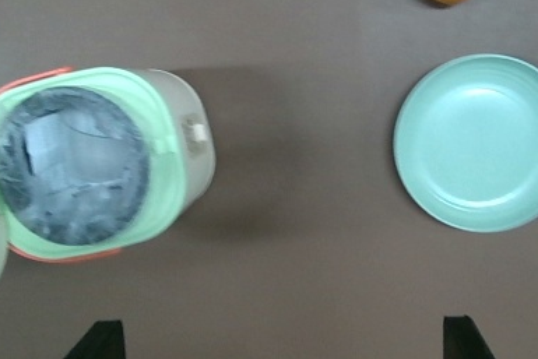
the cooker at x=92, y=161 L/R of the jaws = Left.
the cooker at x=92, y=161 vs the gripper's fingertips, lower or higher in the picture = Higher.
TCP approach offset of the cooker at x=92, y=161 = 30 centimetres.
